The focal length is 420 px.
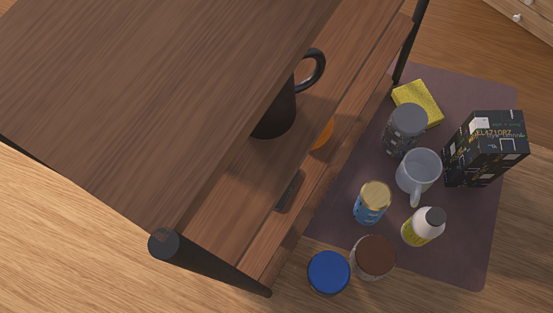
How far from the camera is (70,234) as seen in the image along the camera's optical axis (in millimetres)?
859

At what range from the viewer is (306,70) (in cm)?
48.4

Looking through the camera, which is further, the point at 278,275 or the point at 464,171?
the point at 278,275

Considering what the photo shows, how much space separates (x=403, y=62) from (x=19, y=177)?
0.842m

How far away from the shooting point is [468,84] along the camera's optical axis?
90.8 cm

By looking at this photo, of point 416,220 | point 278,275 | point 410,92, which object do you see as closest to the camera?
point 416,220

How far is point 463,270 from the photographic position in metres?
0.777

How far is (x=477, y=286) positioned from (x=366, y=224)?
0.733 feet

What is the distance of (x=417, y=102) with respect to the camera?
86.7 cm

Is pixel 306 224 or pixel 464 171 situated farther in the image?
pixel 306 224

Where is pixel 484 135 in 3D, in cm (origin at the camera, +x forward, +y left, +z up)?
(66.8, -33.0, 3.3)

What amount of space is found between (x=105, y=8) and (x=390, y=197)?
21.23 inches

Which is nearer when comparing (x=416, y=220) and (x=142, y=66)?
(x=142, y=66)

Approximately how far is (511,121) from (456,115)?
21.4cm

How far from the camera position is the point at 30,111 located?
0.870 feet

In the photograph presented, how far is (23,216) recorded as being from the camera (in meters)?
0.880

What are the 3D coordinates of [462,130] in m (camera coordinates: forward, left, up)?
(0.734, -0.324, 0.045)

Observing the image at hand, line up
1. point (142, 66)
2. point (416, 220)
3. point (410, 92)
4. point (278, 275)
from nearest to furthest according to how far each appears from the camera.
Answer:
point (142, 66) → point (416, 220) → point (278, 275) → point (410, 92)

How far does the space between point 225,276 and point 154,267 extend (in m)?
0.512

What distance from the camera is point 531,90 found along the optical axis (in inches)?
62.69

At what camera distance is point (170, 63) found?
27.0cm

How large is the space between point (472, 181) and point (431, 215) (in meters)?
0.184

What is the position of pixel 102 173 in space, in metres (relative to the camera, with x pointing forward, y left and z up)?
(0.247, 0.102, -0.010)
